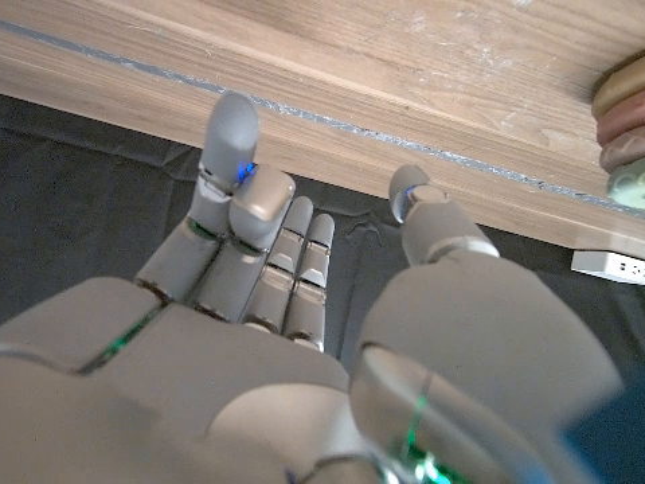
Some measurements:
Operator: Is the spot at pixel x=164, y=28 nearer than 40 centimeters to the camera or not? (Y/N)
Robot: Y
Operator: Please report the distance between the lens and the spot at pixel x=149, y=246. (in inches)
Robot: That's 20.1 inches.
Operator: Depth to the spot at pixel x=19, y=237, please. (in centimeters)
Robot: Estimated at 45.7 centimeters.
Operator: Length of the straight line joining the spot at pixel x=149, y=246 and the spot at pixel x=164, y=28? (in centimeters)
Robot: Close to 37.4 centimeters.
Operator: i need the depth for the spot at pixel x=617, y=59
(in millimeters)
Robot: Depth: 207 millimeters.
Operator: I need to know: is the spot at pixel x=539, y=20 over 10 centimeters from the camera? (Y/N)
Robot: Y
